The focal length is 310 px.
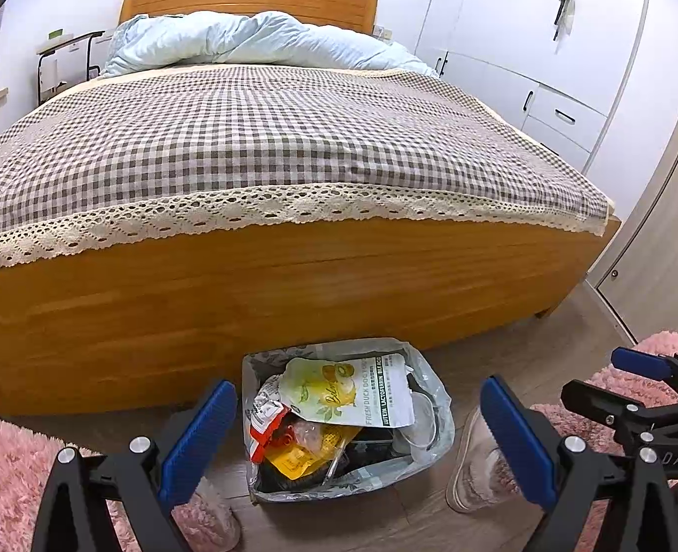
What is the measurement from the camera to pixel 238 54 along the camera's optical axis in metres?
0.915

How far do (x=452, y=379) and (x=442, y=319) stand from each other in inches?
7.94

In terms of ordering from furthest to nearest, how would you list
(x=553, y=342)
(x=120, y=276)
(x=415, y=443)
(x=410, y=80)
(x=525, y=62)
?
(x=525, y=62)
(x=410, y=80)
(x=553, y=342)
(x=415, y=443)
(x=120, y=276)

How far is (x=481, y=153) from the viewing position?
40.3cm

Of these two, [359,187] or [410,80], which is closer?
[359,187]

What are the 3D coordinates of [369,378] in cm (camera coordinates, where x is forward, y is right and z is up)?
(40.4, 4.1, -14.1)

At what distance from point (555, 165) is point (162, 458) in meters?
0.812

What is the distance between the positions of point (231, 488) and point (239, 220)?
44.0 centimetres

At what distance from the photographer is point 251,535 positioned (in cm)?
34.9

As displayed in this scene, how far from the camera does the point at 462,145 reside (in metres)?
0.398

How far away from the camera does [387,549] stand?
0.360m

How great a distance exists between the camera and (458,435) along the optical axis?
53.5 centimetres

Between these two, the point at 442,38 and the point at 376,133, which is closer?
the point at 376,133

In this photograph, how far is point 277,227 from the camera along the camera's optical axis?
0.276 meters

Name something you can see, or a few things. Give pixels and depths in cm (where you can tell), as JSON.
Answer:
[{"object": "clear plastic trash bag", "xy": [430, 402]}, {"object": "checked cover", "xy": [261, 134], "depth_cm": 26.1}]

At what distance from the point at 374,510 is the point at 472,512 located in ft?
0.662

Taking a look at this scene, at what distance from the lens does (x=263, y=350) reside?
0.413 m

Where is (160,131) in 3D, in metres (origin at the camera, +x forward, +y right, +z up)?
(0.243, -0.179, 0.145)
